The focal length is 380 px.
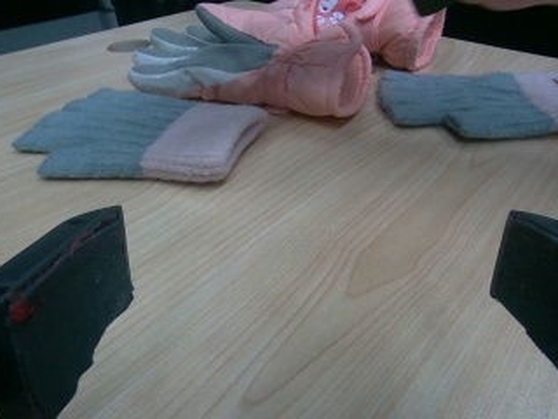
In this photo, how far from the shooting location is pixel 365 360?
0.14 meters

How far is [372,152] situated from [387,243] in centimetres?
8.3

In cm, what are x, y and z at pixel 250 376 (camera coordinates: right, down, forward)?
(-1.0, 5.8, 13.1)

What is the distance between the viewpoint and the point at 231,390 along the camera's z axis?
12.7 centimetres

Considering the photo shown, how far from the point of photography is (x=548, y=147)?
244mm

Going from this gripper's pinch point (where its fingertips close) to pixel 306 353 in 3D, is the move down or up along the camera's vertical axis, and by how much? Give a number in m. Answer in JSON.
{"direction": "down", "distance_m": 0.045}

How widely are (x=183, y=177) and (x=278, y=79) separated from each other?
10.1 cm

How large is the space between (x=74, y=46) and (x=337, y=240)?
42.4cm

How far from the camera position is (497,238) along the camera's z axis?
181 mm

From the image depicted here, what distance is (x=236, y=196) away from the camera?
0.688ft

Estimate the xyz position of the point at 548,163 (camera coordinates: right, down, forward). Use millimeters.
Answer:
(164, -28, 230)

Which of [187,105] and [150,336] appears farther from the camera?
[187,105]

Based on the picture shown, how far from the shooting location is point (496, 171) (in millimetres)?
223

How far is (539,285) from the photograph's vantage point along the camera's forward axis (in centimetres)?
7.4

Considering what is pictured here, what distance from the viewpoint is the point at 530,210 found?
196mm

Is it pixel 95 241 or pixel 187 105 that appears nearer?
pixel 95 241

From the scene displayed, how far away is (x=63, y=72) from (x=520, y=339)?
422mm

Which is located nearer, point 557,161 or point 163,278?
point 163,278

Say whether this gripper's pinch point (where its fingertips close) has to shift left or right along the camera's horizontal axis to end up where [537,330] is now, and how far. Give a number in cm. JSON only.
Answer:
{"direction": "right", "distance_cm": 4.3}

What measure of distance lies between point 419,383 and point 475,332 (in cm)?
3.3

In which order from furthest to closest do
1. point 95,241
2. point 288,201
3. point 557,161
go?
point 557,161 > point 288,201 > point 95,241

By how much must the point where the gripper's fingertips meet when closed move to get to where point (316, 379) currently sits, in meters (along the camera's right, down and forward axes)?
(0.004, 0.051, 0.016)

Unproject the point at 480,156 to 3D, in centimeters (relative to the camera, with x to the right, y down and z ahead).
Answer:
(12.6, -3.3, 23.7)

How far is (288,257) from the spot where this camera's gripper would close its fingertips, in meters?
0.06

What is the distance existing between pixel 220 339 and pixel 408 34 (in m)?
0.29

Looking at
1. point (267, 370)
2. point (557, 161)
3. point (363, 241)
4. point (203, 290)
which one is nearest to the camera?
point (267, 370)

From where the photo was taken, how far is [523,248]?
78mm
